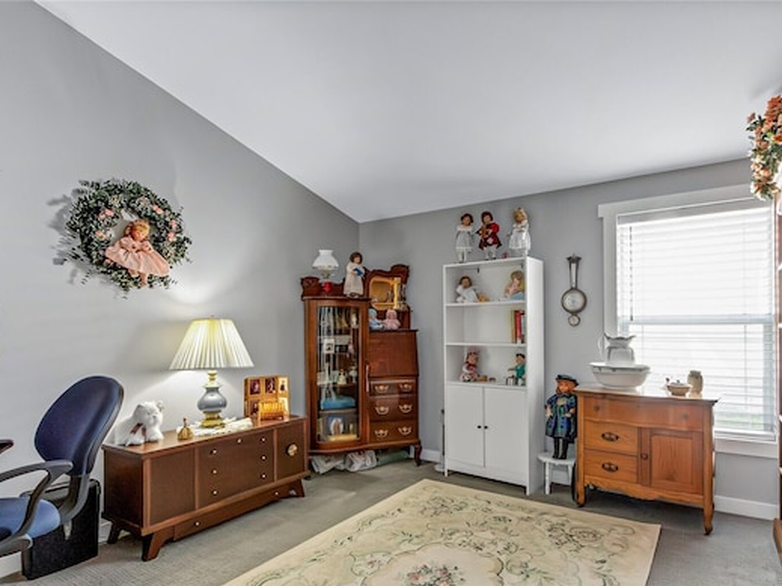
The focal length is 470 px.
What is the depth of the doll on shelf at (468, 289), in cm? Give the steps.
Edges: (467, 275), (467, 303)
True size ≈ 24.6 cm
Size in pixels = 303 − 275 = 28 px
Depth = focal length × true size / size in pixels = 470 × 24.6 / 28 = 412.9 cm
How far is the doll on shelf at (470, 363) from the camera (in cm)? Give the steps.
Edges: (470, 347), (470, 381)
True size ≈ 29.8 cm
Size in pixels = 381 − 347 = 34 px
Depth = focal length × true size / size in pixels = 470 × 29.8 / 34 = 411.9 cm
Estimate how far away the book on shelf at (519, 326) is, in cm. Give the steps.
Edges: (518, 309), (518, 343)
True size ≈ 27.3 cm
Size in pixels = 343 − 309 = 34 px
Depth = focal length × true size / size in pixels = 470 × 27.3 / 34 = 377.4 cm
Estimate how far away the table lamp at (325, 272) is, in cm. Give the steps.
Edges: (321, 249), (328, 292)
True size ≈ 38.2 cm
Size in pixels = √((328 − 321)² + (292 − 249)²) = 44 px
Depth = focal length × true size / size in pixels = 470 × 38.2 / 44 = 408.0 cm
